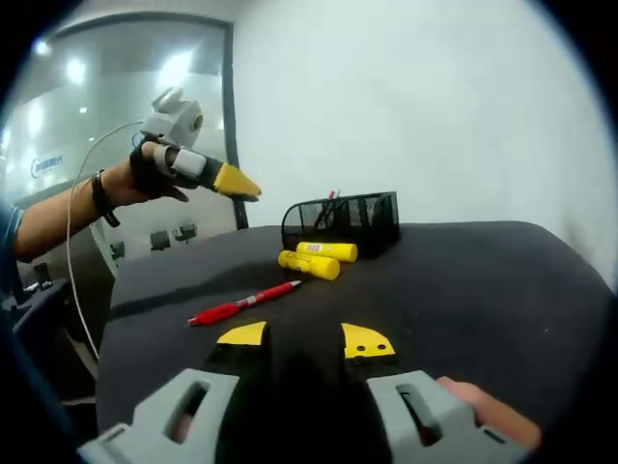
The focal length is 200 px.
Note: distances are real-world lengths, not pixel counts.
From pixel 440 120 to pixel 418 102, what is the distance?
0.081 meters

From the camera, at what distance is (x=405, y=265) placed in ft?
0.862

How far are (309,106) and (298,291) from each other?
68.8 cm

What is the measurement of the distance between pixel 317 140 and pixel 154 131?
1.962 feet

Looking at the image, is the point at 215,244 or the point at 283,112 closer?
the point at 215,244

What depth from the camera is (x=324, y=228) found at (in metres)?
0.463

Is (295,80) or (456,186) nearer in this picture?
(456,186)

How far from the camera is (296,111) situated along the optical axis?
28.00 inches

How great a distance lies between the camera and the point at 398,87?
1.455ft

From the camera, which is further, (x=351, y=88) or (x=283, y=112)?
(x=283, y=112)

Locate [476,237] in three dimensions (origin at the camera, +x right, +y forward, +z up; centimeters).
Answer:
(33.3, 29.9, -1.2)

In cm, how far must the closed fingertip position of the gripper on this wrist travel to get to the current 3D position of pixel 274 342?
5.8

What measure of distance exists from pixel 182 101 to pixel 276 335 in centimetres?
28.2

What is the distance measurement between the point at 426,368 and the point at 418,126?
568 millimetres

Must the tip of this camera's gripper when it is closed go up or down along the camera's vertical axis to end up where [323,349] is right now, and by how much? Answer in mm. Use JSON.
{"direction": "down", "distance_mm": 34}

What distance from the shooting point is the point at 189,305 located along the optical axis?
22.3cm

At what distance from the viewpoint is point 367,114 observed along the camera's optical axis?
538 millimetres

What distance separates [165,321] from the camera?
182 mm

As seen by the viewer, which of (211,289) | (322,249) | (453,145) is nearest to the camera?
(211,289)

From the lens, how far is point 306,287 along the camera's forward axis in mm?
251

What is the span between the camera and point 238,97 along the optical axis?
37.28 inches

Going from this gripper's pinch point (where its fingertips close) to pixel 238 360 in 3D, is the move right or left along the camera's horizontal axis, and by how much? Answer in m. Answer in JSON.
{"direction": "left", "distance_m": 0.041}

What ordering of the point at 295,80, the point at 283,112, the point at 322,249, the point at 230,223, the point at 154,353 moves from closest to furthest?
1. the point at 154,353
2. the point at 322,249
3. the point at 295,80
4. the point at 283,112
5. the point at 230,223

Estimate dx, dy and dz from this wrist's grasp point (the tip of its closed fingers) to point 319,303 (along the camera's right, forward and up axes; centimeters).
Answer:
(0.1, 8.0, -2.1)

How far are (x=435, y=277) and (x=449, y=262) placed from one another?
0.056 m

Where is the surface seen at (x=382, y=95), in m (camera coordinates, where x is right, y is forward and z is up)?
(0.228, 0.484, 0.409)

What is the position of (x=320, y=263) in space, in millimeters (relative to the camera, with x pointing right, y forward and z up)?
(17, 268, -43)
